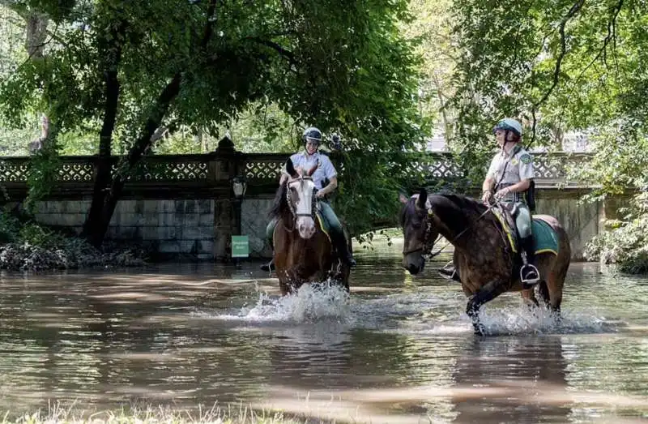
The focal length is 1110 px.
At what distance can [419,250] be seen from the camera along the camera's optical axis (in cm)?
1181

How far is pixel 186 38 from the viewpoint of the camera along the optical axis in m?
24.8

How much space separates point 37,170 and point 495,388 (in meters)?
24.8

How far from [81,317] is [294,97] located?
13349 mm

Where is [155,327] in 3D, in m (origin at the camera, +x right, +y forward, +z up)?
(-2.11, 13.97, -1.44)

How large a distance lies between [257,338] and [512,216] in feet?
10.5

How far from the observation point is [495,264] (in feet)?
40.5

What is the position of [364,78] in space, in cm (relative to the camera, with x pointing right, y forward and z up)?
(99, 2684, 323)

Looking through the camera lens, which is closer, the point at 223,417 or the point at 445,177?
the point at 223,417

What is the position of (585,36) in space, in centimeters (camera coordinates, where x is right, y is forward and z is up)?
(580, 2467, 388)

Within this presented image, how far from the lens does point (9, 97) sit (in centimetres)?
3044

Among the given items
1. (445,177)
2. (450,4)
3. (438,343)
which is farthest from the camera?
(450,4)

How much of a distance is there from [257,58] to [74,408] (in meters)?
21.6

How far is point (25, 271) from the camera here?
89.9 ft

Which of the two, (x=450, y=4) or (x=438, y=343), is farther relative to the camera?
(x=450, y=4)

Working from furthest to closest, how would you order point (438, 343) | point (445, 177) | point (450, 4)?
point (450, 4) → point (445, 177) → point (438, 343)

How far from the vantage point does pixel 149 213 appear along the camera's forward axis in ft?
114

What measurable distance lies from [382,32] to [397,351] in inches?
759

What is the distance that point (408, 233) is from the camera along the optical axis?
466 inches

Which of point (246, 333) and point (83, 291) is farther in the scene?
point (83, 291)

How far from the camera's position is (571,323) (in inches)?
530

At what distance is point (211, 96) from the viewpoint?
2886 cm

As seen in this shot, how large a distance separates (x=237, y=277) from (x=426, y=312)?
1020cm
